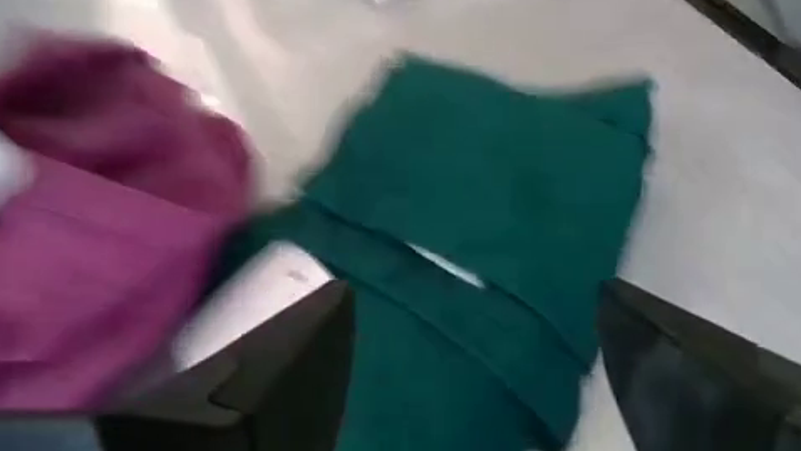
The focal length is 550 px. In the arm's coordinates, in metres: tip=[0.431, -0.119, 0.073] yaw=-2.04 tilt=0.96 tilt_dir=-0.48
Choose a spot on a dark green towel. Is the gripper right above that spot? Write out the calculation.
Dark green towel: pixel (483, 171)
Where the gripper would land: (466, 394)
Gap right in the image ≈ 0.008 m
Gap up in the image ≈ 0.072 m
Image right, in the arm's axes = (cos(yaw), sin(yaw)) = (cos(-2.04), sin(-2.04)) = (-0.452, -0.892)
Image up, in the arm's axes = (-sin(yaw), cos(yaw)) = (0.892, -0.452)
Move = gap right × image right + gap up × image up = 0.008 × (-0.452, -0.892) + 0.072 × (0.892, -0.452) = (0.061, -0.040) m
Target = tip + move = (0.431, -0.119) + (0.061, -0.040) = (0.492, -0.159) m
Length of the move = √(0.061² + (-0.040)²) = 0.073 m
Lined up (within 0.02 m)? 0.073 ≥ 0.02, so no
